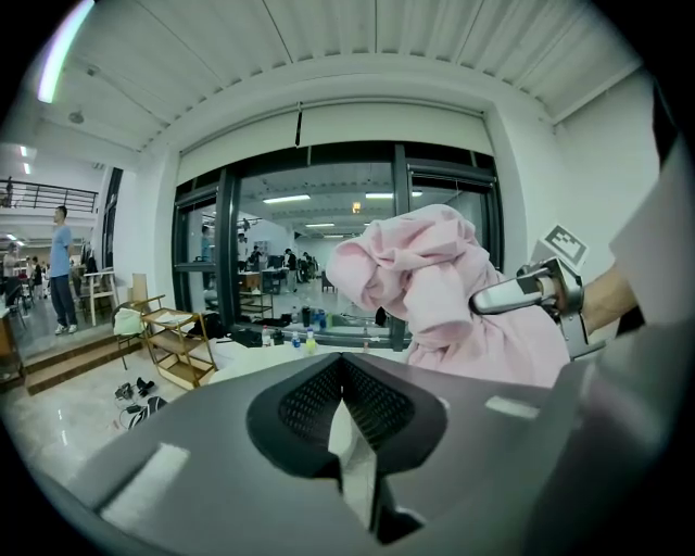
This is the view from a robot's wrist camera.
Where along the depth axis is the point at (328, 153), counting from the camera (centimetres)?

about 138.9 centimetres

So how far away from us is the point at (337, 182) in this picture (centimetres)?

about 335.0 centimetres

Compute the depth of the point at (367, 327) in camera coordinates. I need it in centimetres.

about 164.5 centimetres

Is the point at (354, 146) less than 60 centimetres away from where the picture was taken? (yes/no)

no

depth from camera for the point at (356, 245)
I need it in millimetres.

about 182 millimetres

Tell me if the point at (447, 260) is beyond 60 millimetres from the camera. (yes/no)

yes

